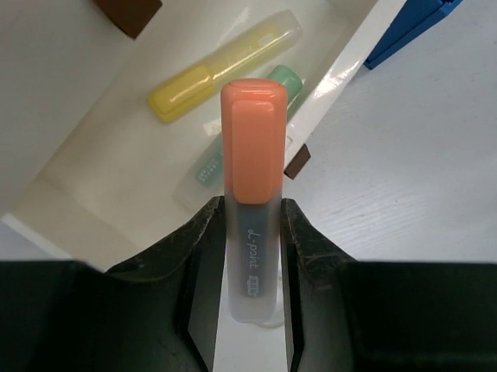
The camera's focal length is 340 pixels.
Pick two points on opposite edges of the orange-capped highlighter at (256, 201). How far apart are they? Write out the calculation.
Actual span ≈ 2.2 cm
Edge pixels: (226, 201), (280, 201)
Span in the image = 280 − 226 = 54 px
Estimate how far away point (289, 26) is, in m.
0.25
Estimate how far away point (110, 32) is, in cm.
14.5
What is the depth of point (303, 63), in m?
0.25
